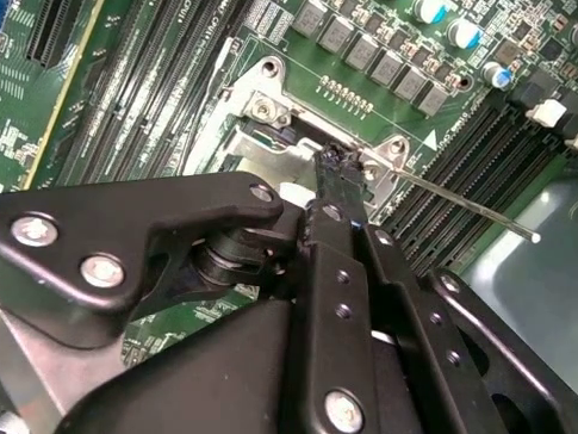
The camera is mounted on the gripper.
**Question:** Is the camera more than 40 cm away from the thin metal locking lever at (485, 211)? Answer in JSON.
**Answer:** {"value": false}

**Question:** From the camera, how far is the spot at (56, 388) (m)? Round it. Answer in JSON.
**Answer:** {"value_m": 0.06}

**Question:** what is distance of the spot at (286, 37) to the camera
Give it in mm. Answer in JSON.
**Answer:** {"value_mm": 157}

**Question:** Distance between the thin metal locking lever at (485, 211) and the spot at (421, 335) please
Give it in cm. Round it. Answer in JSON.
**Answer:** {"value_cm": 11}

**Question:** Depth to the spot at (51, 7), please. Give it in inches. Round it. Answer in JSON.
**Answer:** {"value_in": 6}

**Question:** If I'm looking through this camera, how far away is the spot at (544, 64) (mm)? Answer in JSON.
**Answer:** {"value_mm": 163}

